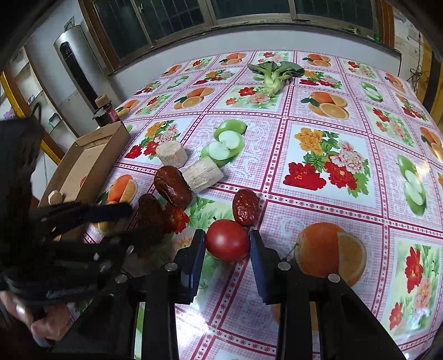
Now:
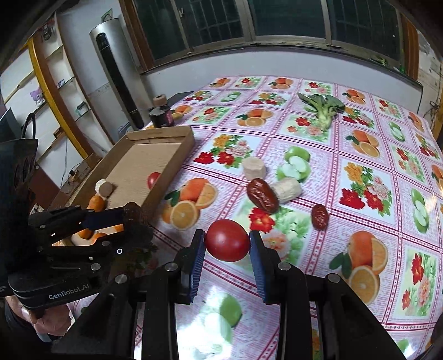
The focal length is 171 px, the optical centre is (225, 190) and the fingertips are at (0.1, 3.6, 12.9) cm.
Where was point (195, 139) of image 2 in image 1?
[130, 134]
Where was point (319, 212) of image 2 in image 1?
[241, 202]
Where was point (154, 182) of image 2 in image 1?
[81, 187]
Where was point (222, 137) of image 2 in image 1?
[155, 125]
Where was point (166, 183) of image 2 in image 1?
[97, 186]
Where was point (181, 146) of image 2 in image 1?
[107, 145]
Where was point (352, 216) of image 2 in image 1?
[303, 202]
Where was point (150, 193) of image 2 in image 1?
[76, 199]
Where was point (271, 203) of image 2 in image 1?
[178, 195]
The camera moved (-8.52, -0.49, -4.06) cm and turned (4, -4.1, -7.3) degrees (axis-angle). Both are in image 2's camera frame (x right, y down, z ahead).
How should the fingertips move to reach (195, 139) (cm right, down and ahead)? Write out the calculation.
In image 1: (130, 134)
Lens distortion: too large to triangulate
Depth ≈ 32.7 cm
Right of the camera ≈ -6.2 cm
Down from the camera ≈ -10.1 cm
From the fingertips = (right, down, depth) − fingertips = (-6.2, -10.1, 32.7) − (0.1, 3.6, 12.9) = (-6.3, -13.7, 19.8) cm
Is that point where the fingertips would close? no
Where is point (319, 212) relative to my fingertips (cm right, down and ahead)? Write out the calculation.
In image 1: (241, 202)
Lens distortion: too large to triangulate
Depth ≈ 17.0 cm
Right of the camera ≈ 10.5 cm
Down from the camera ≈ 2.5 cm
From the fingertips = (right, down, depth) − fingertips = (10.5, 2.5, 17.0) − (0.1, 3.6, 12.9) = (10.4, -1.1, 4.1) cm
Is that point where the fingertips would close? no
